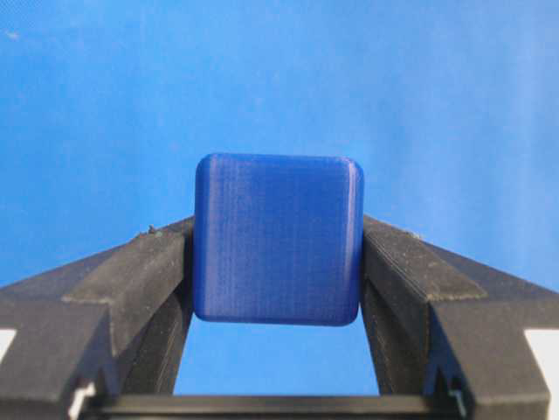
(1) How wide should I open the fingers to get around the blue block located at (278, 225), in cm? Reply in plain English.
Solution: For the blue block located at (278, 225), the width is 4.0 cm.
